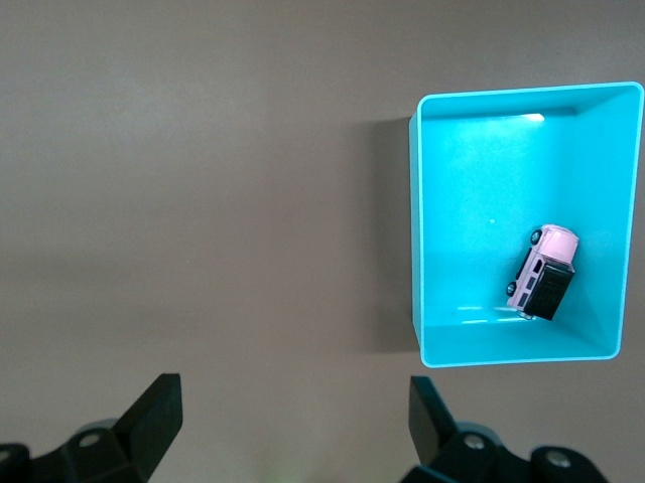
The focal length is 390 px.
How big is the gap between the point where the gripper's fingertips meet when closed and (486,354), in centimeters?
39.3

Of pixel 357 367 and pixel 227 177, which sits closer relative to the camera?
pixel 227 177

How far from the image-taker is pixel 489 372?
23.08 inches

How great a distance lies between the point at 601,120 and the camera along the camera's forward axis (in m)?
0.458

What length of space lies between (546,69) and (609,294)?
0.298 m

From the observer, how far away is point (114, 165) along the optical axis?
541mm

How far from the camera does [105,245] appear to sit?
0.562m

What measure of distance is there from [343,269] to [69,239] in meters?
0.400

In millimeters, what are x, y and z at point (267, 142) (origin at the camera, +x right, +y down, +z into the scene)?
(-78, -137, 531)

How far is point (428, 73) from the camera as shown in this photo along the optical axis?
511mm

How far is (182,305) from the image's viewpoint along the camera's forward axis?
577 mm

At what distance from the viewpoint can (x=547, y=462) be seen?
0.313 ft

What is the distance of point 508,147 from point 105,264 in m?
0.594

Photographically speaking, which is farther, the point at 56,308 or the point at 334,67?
the point at 56,308

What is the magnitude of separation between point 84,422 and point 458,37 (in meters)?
0.793

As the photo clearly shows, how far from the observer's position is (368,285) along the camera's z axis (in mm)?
565

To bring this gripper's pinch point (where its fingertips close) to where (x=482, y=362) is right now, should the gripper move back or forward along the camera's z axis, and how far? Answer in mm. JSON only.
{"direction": "forward", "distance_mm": 309}

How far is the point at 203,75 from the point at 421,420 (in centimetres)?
51.8

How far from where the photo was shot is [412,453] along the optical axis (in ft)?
2.017

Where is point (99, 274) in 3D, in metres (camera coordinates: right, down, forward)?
(-0.332, 0.046, 0.570)

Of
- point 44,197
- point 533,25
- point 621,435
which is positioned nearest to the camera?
point 533,25

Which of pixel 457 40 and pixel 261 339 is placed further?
pixel 261 339

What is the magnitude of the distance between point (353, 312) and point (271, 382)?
169 mm

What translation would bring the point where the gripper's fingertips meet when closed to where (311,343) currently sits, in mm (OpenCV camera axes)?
(-9, 91, 420)

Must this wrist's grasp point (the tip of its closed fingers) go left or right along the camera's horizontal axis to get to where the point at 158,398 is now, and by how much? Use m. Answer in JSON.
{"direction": "left", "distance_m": 0.045}

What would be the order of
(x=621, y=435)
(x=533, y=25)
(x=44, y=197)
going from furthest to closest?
(x=621, y=435) → (x=44, y=197) → (x=533, y=25)

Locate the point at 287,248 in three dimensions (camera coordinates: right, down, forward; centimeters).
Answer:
(-5.3, 0.7, 55.8)
